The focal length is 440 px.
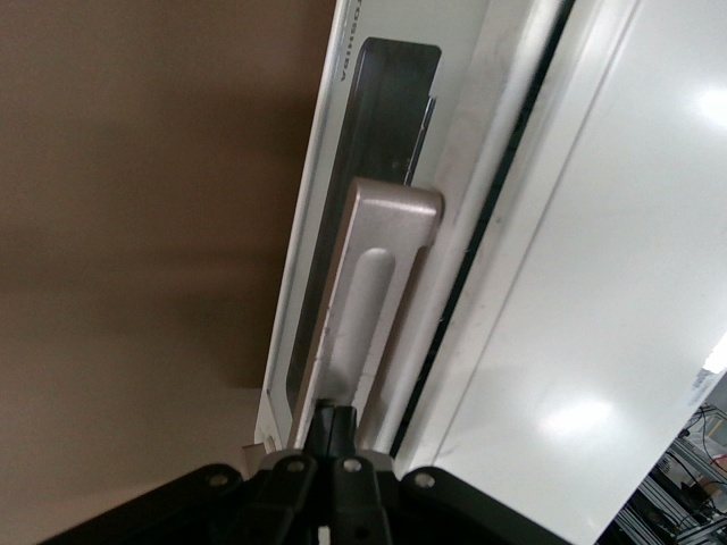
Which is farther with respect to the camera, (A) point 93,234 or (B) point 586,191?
(A) point 93,234

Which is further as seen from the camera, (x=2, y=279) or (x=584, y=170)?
(x=2, y=279)

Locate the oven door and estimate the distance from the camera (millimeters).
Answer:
[329, 217], 244 millimeters

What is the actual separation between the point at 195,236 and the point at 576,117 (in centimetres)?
25.3

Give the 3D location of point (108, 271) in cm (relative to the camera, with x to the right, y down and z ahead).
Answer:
(-17.0, -0.1, 28.4)

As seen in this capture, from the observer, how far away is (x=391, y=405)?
0.150m

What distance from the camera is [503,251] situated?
0.125m

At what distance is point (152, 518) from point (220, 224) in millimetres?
236

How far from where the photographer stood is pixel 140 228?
0.280m

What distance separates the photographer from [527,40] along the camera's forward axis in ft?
0.355

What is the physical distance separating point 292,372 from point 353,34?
0.679ft

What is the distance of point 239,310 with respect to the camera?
0.340 metres

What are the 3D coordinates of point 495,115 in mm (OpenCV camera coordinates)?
(33, -42, 115)

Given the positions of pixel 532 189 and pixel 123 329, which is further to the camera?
pixel 123 329

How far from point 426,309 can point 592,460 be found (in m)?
0.161

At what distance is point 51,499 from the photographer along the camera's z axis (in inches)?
13.94

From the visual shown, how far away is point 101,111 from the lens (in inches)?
9.45

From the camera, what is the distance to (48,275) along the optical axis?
27.0 centimetres
